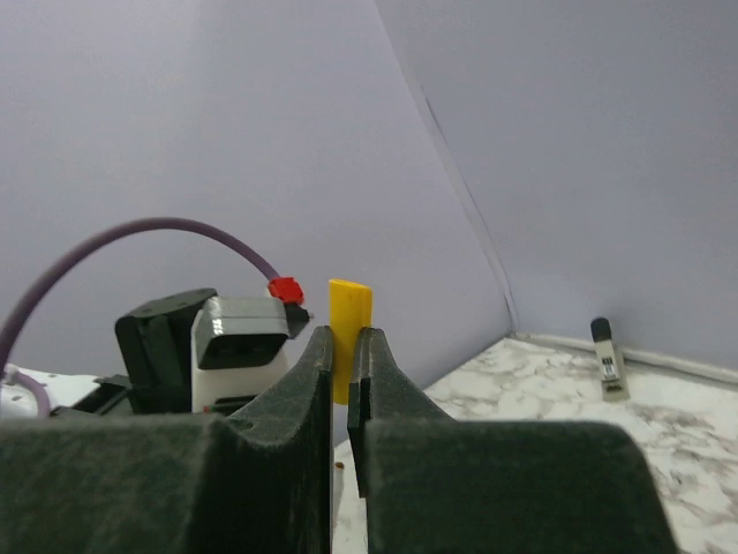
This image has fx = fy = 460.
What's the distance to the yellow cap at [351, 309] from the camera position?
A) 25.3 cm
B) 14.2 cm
B
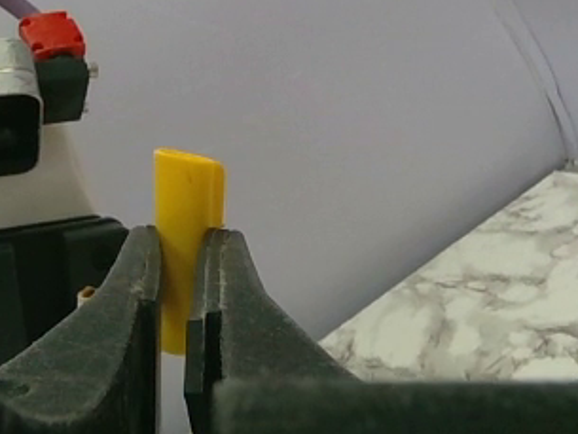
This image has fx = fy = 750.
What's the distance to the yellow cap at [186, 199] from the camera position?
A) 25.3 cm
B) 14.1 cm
B
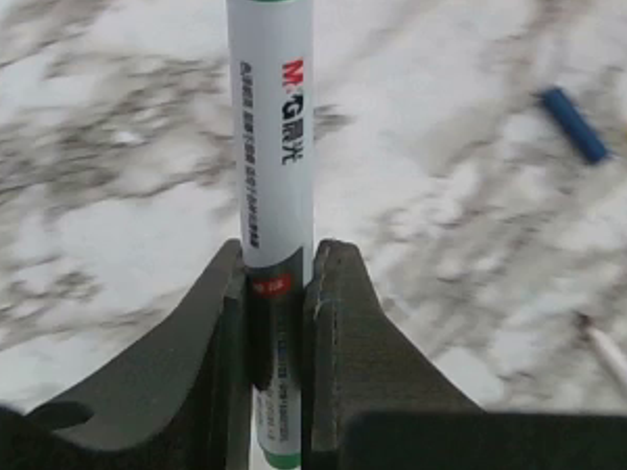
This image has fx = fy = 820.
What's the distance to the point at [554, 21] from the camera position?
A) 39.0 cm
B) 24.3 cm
A
